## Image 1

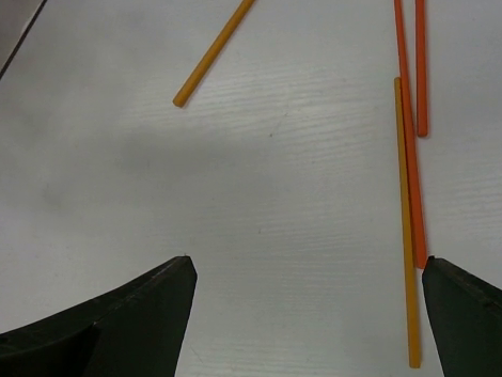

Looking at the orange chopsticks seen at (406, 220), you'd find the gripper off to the left in this shot.
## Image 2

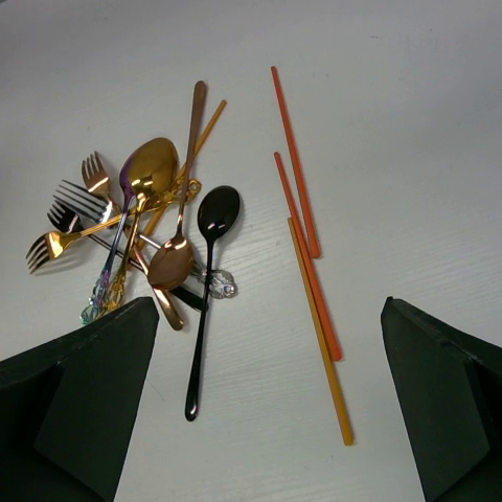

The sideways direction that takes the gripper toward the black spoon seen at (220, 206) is left.
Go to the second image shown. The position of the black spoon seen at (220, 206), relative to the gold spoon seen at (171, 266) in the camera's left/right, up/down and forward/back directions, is 41 millimetres right, 52 millimetres up and 12 millimetres forward.
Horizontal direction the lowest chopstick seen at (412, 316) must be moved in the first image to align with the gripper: left.
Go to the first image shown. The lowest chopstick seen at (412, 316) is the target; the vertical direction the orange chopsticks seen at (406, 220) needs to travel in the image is down.
